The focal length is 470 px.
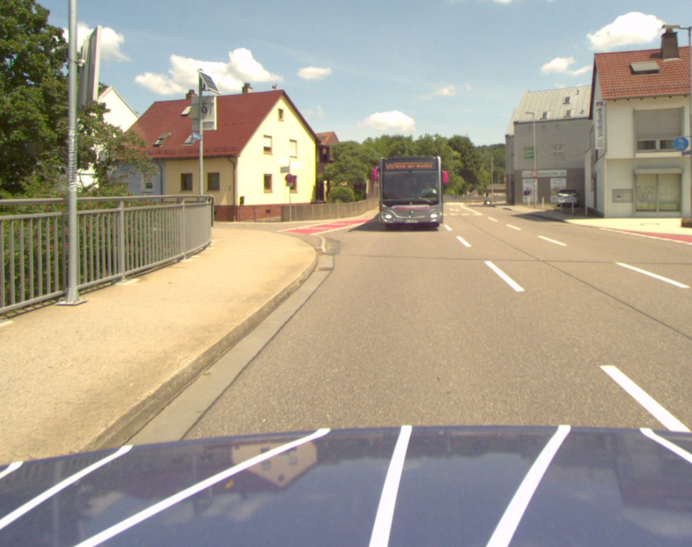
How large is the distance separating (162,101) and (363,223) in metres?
23.6

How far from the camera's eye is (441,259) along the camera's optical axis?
36.8ft

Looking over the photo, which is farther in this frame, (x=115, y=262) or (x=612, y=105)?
(x=612, y=105)

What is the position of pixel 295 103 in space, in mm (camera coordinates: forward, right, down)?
(34283, -3767, -12734)

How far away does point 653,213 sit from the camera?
2118 centimetres

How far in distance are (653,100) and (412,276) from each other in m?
19.2

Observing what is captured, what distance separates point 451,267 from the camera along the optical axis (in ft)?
33.4

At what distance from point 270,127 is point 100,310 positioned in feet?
92.1

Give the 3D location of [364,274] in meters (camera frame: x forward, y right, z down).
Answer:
(9.61, 0.42, -0.02)

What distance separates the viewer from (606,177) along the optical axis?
2169 centimetres

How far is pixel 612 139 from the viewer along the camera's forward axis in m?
20.9

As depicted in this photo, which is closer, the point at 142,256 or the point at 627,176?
the point at 142,256

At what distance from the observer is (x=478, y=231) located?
18426 mm

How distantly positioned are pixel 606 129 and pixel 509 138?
3503 centimetres

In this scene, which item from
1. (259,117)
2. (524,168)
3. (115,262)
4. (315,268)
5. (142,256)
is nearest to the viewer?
(115,262)

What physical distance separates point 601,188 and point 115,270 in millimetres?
24133

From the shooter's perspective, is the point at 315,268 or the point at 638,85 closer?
the point at 315,268

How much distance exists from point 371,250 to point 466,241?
3638 millimetres

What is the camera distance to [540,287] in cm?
764

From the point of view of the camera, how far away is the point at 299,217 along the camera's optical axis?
2909cm

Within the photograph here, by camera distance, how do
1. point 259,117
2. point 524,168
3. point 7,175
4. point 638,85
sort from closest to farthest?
point 638,85, point 7,175, point 259,117, point 524,168

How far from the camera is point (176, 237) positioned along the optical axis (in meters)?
9.52

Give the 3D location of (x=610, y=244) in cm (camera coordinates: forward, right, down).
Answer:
(1320, 799, -81)
